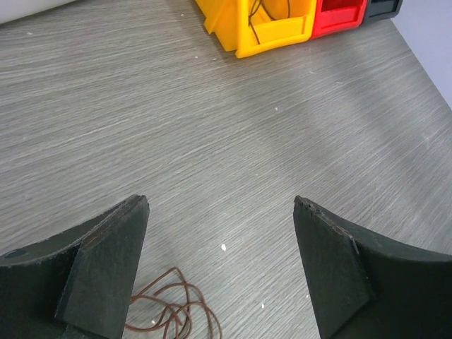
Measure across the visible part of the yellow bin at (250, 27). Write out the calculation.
Real span ≈ 13.0 cm
Edge pixels: (206, 28), (312, 28)
Apparent span = 312 − 206 = 106 px
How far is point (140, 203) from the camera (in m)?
0.135
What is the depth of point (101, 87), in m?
0.247
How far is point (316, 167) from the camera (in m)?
0.320
